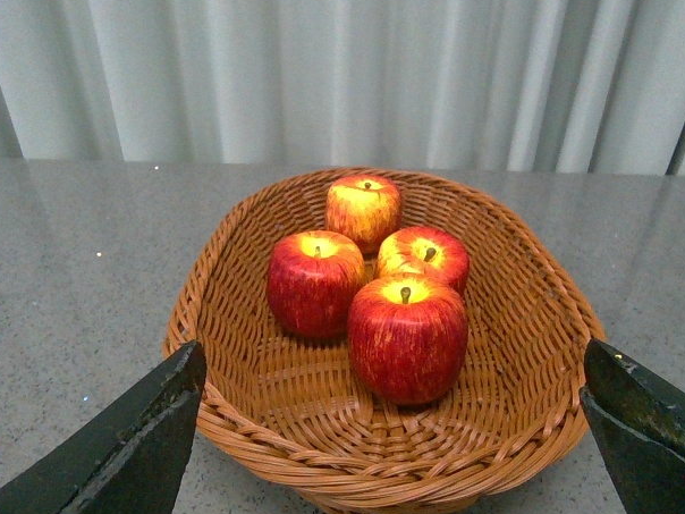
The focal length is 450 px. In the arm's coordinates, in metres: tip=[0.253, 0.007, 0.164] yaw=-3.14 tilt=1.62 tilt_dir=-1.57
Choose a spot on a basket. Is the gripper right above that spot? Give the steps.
Basket: pixel (516, 418)
Spot straight below the gripper: below the image
Gap right in the image ~ 0.087 m
Gap up in the image ~ 0.098 m
Image right, in the arm's axes = (cos(yaw), sin(yaw)) = (cos(-3.14), sin(-3.14)) = (-1.000, -0.002)
Image up, in the arm's axes = (-sin(yaw), cos(yaw)) = (0.002, -1.000)
Move = gap right * image right + gap up * image up = 0.087 * (-1.000, -0.002) + 0.098 * (0.002, -1.000) = (-0.087, -0.098) m
New position = tip + move = (0.253, 0.007) + (-0.087, -0.098) = (0.166, -0.091) m
Length of the move = sqrt((-0.087)**2 + (-0.098)**2) = 0.131 m
Lined up (within 0.02 m)? 0.131 >= 0.02, so no
